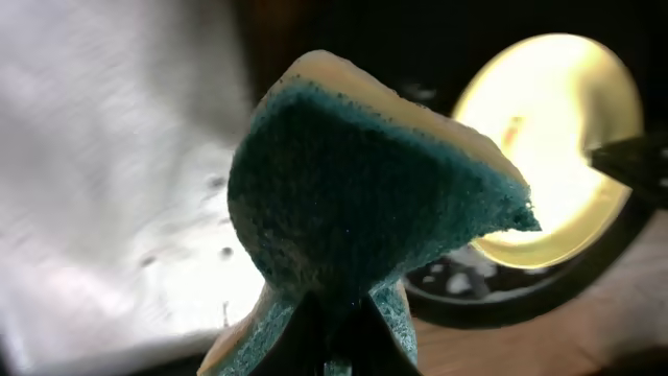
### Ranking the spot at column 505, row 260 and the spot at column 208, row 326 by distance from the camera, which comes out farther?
spot at column 505, row 260

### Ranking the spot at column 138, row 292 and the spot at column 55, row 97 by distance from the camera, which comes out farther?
spot at column 138, row 292

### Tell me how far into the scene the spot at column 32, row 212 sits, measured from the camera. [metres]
0.196

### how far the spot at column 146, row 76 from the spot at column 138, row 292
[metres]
0.137

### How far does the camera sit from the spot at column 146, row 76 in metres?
0.199

